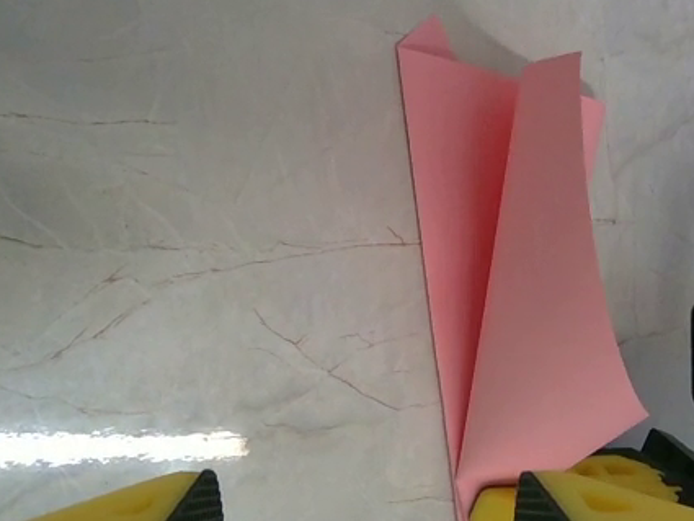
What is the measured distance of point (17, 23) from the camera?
0.112 m

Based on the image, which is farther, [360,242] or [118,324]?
[360,242]

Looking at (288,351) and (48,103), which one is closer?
(48,103)

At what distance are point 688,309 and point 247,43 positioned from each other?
23.0 cm

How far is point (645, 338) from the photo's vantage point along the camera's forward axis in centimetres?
26.1

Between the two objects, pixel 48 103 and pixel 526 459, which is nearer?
pixel 48 103

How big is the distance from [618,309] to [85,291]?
0.194m

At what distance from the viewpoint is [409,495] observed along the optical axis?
203 millimetres

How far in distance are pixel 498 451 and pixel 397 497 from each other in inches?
1.39

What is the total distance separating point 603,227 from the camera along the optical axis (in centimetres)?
22.5

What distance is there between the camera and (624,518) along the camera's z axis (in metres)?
0.072

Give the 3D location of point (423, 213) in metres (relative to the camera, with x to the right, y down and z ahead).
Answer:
(0.021, -0.013, 0.176)

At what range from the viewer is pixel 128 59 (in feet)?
0.407

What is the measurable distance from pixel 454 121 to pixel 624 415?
97 millimetres

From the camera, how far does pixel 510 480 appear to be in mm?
208

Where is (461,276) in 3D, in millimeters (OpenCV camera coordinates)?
(34, 5, 190)

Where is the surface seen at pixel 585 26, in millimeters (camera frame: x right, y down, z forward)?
(73, -71, 193)

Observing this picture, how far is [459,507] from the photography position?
8.57 inches

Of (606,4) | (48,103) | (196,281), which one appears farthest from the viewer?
(606,4)

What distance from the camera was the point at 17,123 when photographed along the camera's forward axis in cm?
11.6

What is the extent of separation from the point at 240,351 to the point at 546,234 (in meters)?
0.084

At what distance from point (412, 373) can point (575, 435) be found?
0.053m

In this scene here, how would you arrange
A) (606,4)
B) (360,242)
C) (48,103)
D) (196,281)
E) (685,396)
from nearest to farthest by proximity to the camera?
(48,103), (196,281), (360,242), (606,4), (685,396)
